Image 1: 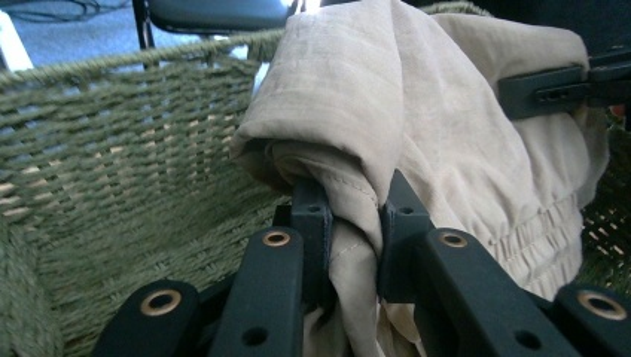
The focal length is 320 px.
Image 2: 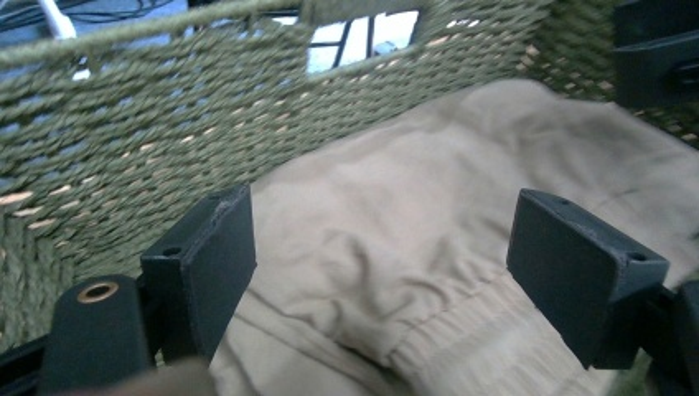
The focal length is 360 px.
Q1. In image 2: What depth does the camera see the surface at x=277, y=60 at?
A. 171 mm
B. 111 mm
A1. A

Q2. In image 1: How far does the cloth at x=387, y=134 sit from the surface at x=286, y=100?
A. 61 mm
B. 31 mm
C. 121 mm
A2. B

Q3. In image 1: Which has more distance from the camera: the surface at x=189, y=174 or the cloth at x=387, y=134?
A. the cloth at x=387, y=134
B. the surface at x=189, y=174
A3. B

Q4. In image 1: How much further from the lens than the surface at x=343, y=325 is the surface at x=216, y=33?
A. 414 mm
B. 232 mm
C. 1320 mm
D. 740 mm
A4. D

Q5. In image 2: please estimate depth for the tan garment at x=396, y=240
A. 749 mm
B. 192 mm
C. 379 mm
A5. B

